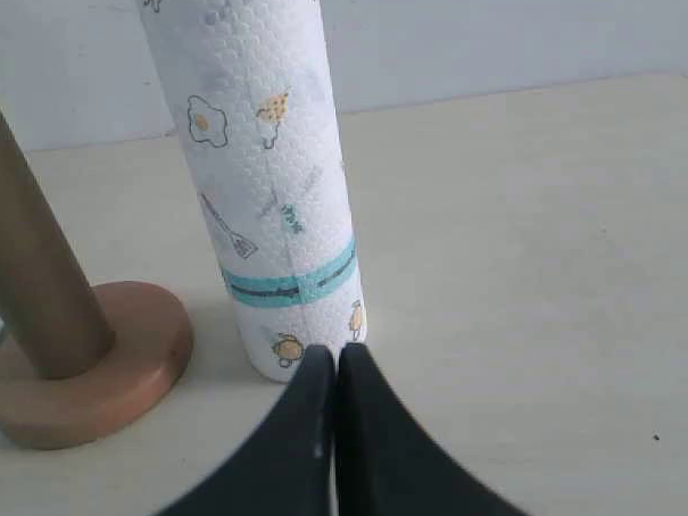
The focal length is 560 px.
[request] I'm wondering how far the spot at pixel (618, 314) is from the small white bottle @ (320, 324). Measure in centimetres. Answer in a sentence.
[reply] The camera can't see the small white bottle from here.
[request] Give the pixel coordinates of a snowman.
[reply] No snowman in view, so I can't say.
